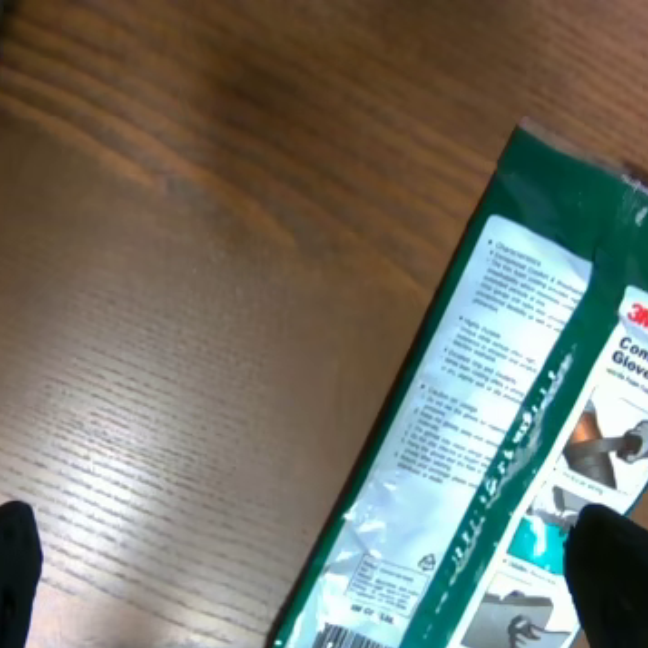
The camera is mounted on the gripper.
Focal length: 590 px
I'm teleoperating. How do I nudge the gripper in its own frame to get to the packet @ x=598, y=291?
130 millimetres to the right; 26 millimetres down; 166 millimetres forward.

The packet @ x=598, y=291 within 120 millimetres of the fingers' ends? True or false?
False.

